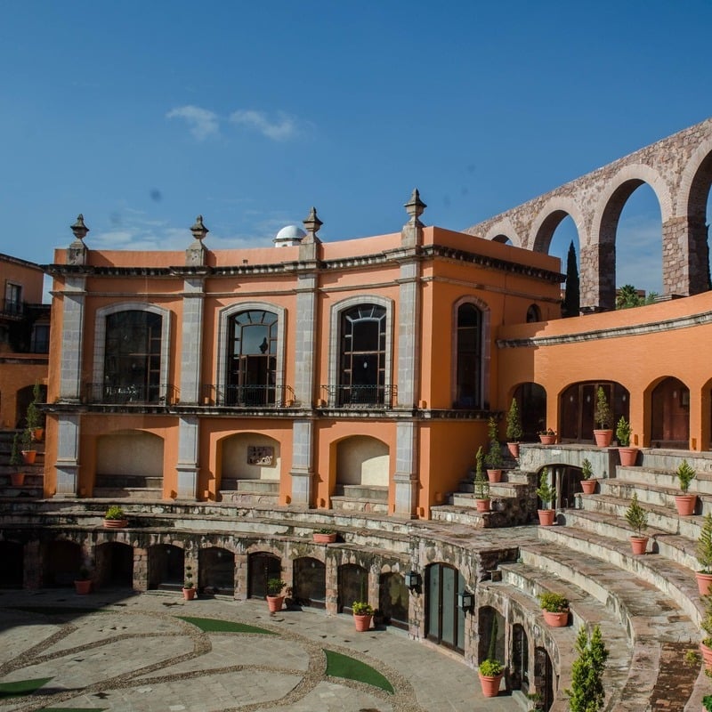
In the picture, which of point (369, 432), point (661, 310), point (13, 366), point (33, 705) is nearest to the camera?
point (33, 705)

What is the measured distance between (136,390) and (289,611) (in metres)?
10.2

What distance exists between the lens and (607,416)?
2314cm

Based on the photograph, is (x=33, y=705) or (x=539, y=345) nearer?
(x=33, y=705)

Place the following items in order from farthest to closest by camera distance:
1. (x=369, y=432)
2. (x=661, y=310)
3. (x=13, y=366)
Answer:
(x=13, y=366) → (x=369, y=432) → (x=661, y=310)

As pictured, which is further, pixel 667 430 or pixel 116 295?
pixel 116 295

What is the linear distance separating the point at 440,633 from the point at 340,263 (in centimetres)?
1221

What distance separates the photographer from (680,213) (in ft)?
88.5

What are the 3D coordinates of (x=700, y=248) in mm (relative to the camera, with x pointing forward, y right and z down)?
(26688, 11848, -3684)

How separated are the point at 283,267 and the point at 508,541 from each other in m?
12.4

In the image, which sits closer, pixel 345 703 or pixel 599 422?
pixel 345 703

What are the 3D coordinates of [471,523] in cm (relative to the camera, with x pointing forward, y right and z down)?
(2241, 332, 484)

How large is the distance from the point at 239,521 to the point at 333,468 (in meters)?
3.53

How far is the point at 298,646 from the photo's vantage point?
20.2m

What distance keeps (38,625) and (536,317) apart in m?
18.9

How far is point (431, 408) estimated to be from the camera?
2416 cm

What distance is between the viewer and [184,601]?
24.4 m

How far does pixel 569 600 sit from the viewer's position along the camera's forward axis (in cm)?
1480

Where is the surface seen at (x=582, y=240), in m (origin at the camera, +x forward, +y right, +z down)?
(32.72, 9.54, -4.85)

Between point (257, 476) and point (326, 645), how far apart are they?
8.78 meters

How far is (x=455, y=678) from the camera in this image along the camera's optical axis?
59.0ft

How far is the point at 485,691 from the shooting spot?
1678 centimetres

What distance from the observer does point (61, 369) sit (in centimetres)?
2823
